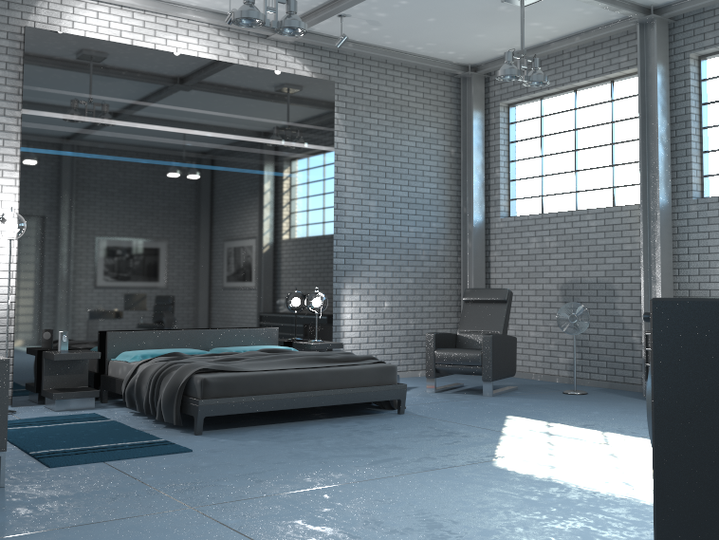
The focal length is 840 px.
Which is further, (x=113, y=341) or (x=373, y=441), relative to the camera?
(x=113, y=341)

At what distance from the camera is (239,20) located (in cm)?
655

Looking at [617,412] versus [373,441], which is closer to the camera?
[373,441]

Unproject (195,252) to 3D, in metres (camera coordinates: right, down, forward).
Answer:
(-1.69, -0.18, 8.74)

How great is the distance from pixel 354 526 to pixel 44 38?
603cm

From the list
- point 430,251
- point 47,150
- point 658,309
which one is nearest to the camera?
point 658,309

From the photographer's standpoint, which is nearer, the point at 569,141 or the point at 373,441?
the point at 373,441

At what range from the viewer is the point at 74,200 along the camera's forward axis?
26.5 ft

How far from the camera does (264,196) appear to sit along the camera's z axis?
9.20 meters

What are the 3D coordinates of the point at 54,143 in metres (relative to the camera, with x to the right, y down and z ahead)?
(-2.86, -1.19, 7.97)

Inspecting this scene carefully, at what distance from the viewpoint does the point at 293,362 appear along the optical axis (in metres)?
7.11

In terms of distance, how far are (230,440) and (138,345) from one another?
259 centimetres

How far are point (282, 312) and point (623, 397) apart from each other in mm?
3705

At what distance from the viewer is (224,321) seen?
891 centimetres

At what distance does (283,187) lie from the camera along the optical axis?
933 centimetres

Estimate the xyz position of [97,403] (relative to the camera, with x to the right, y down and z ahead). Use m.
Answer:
(-2.44, 1.24, 8.00)

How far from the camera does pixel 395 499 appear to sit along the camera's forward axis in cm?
431

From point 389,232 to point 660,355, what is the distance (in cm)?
974

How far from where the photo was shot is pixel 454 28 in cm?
931

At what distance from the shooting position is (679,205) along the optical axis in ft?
27.9

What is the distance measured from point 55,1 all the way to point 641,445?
661cm

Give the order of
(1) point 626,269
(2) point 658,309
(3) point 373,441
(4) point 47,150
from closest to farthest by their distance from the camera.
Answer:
(2) point 658,309 → (3) point 373,441 → (4) point 47,150 → (1) point 626,269

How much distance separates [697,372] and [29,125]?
8.09 m
